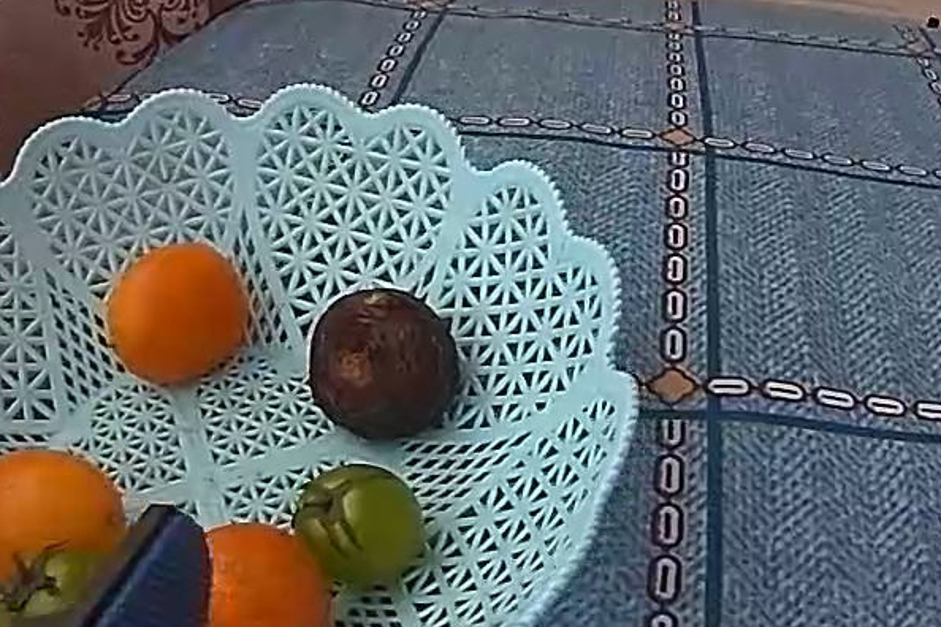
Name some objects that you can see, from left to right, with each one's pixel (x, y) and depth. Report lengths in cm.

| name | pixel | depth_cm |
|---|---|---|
| green tomato | [57, 578] | 17.0 |
| orange fruit | [178, 312] | 24.8 |
| green tomato | [363, 524] | 20.2 |
| dark brown round fruit | [384, 364] | 23.7 |

